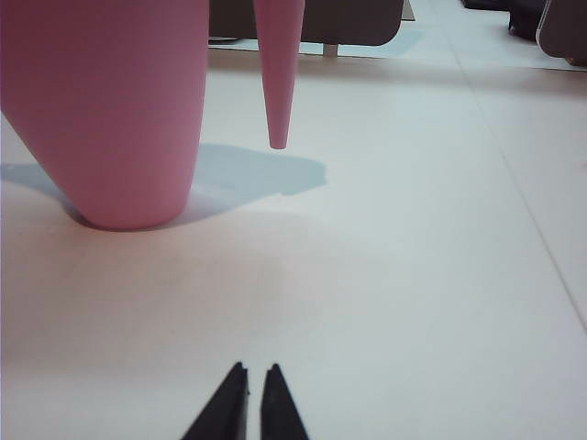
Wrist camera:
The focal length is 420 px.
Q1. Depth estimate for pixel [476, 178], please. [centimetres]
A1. 39.7 centimetres

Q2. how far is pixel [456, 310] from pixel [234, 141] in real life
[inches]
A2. 11.0 inches

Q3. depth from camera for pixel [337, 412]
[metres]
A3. 0.214 metres

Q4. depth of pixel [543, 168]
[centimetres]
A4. 41.6 centimetres

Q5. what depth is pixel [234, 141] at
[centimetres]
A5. 44.3 centimetres

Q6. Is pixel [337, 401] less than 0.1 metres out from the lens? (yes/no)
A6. No

